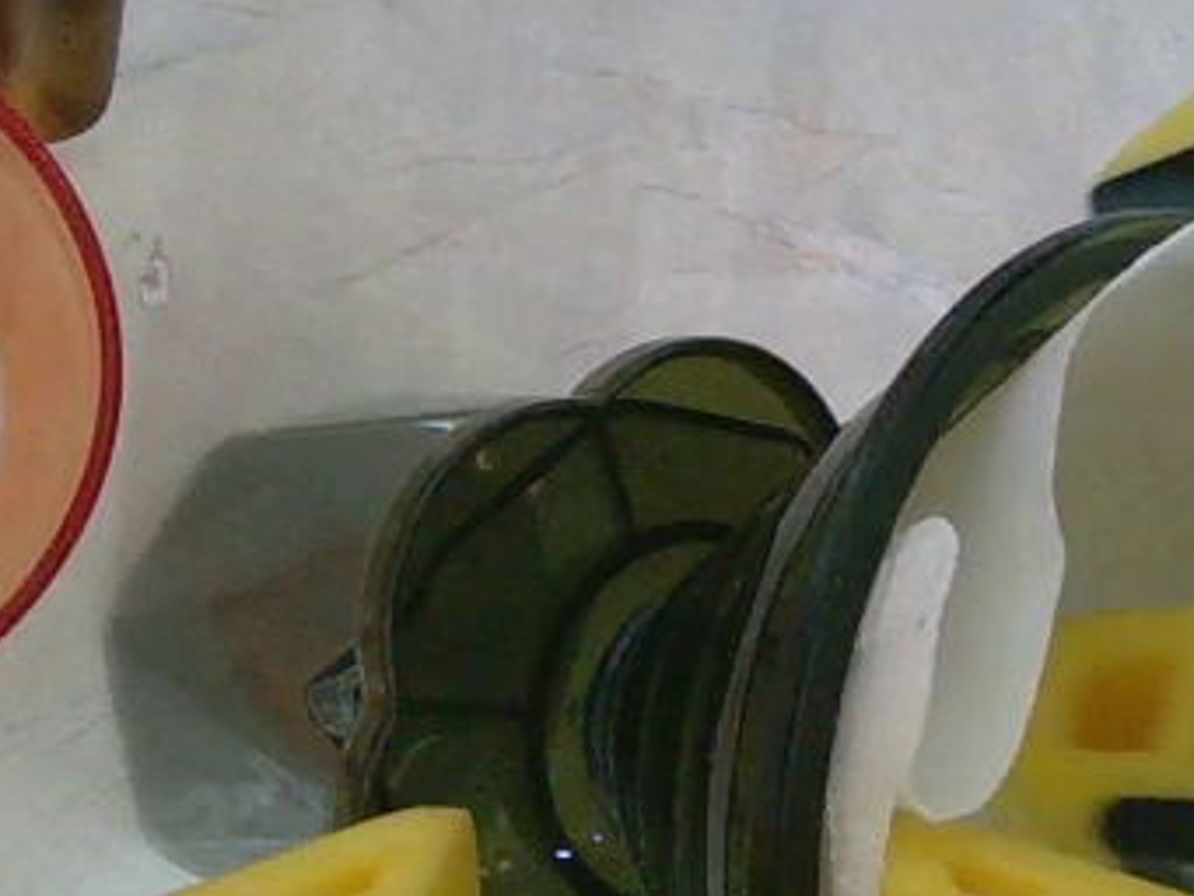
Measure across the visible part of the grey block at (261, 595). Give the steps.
True span ≈ 7.8 cm
Opposite edges: (169, 858), (322, 425)
Span in the image = √((322 - 169)² + (858 - 425)²) = 459 px
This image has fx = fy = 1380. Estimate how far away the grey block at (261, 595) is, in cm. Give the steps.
Distance from the camera = focal length × true span / span in the image = 1380 × 7.8 / 459 = 23.5 cm
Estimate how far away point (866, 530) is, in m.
0.094
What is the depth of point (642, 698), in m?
0.146
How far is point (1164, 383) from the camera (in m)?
0.130
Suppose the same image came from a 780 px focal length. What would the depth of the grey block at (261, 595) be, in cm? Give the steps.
Distance from the camera = focal length × true span / span in the image = 780 × 7.8 / 459 = 13.3 cm
